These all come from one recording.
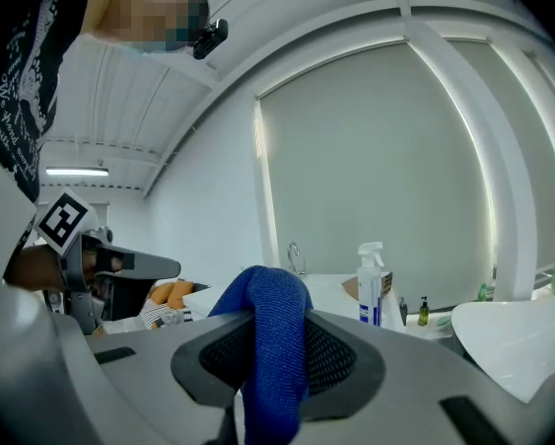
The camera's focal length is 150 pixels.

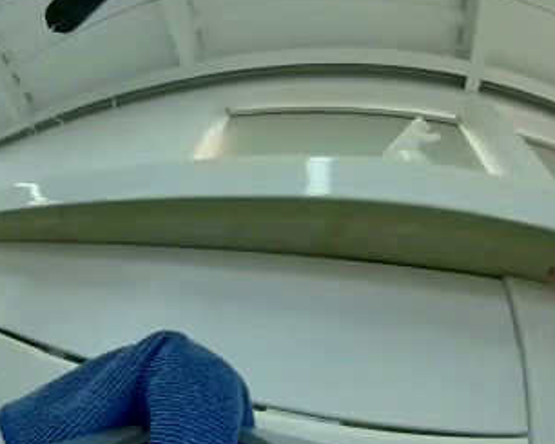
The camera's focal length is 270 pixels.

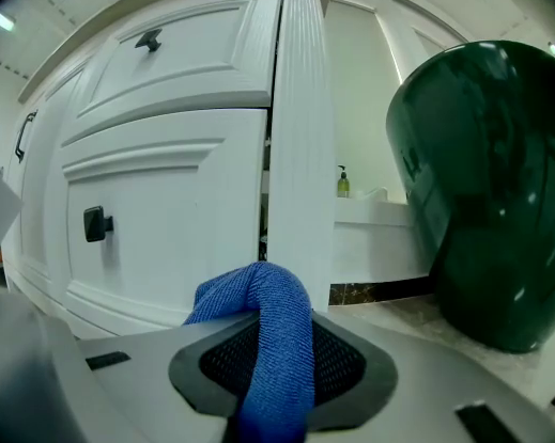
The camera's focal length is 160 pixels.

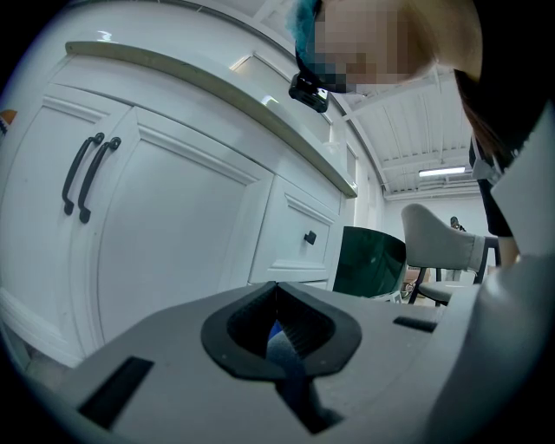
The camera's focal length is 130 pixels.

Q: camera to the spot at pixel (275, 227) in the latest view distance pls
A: about 26.8 cm
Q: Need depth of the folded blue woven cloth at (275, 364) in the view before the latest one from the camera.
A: about 7.0 cm
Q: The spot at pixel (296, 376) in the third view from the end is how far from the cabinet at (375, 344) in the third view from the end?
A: about 4.5 cm
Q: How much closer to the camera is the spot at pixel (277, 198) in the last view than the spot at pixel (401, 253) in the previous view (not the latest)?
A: 31.6 cm
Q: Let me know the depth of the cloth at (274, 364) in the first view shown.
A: about 6.6 cm
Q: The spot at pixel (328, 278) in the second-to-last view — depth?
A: about 11.1 cm
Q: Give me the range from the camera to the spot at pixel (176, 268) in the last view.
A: about 16.4 cm
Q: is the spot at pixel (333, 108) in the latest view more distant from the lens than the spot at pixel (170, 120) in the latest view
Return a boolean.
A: true
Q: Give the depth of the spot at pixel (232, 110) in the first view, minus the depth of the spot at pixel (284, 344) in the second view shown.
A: 124.6 cm
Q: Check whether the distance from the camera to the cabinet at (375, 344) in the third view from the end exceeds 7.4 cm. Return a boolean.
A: true
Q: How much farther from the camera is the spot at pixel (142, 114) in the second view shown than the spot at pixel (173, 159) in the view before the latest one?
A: 175.5 cm
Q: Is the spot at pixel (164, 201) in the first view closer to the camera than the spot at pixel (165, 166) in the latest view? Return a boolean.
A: false
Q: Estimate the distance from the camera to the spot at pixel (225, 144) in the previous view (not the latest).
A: about 11.3 cm
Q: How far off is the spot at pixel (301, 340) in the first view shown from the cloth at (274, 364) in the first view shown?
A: about 2.1 cm
